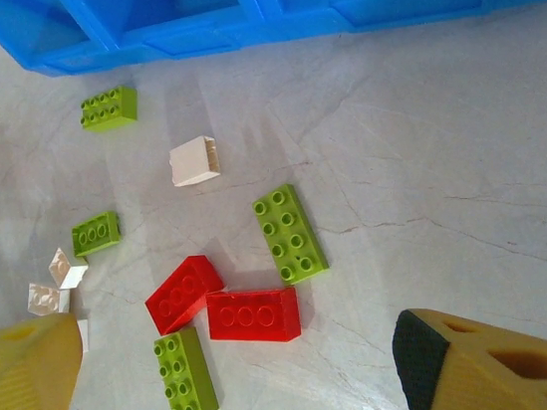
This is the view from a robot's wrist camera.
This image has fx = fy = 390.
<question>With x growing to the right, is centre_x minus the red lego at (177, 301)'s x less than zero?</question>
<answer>no</answer>
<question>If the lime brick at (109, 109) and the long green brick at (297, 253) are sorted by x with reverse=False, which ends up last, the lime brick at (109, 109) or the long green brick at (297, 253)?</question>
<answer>the long green brick</answer>
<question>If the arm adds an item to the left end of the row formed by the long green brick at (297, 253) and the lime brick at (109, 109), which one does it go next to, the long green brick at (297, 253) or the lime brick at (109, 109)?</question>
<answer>the lime brick</answer>
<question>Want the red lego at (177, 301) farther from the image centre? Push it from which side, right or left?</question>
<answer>right</answer>
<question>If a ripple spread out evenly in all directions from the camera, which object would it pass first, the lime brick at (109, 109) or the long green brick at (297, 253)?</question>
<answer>the long green brick</answer>
